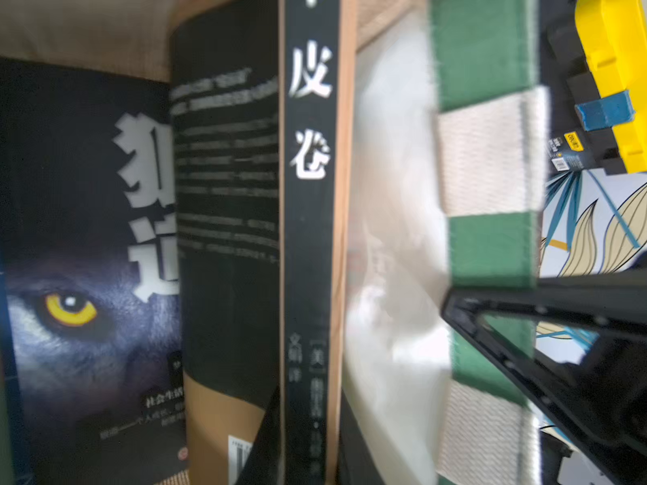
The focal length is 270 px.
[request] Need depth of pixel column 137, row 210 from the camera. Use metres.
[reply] 0.127 metres
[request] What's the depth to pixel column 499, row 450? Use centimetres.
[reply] 11.8 centimetres
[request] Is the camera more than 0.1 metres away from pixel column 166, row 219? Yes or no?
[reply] yes
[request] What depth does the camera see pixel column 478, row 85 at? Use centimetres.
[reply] 9.7 centimetres
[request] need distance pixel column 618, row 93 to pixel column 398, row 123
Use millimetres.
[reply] 545 millimetres
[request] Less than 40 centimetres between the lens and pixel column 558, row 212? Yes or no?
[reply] no
